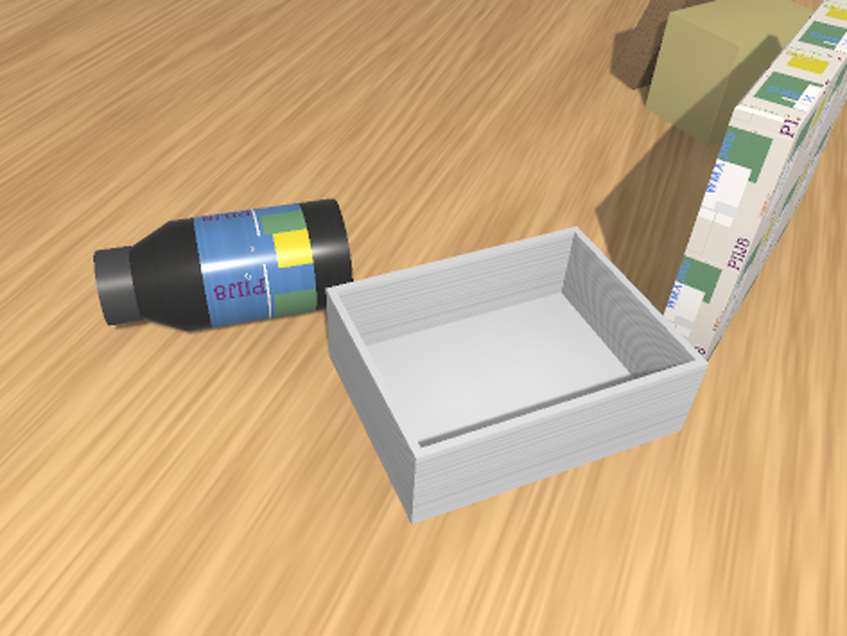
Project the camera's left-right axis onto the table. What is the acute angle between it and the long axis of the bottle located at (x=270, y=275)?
17°.
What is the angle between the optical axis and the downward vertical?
47°.
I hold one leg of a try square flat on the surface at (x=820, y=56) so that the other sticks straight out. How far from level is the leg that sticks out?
90°.
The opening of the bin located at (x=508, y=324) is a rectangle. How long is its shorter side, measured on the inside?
0.077 m.
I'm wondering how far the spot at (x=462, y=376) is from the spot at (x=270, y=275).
0.084 m.
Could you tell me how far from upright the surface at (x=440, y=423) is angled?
90°.
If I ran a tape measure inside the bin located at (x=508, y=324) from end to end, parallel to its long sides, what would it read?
0.103 m.
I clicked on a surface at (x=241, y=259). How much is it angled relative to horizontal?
44°.
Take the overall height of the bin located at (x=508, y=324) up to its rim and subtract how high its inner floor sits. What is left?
0.033 m.
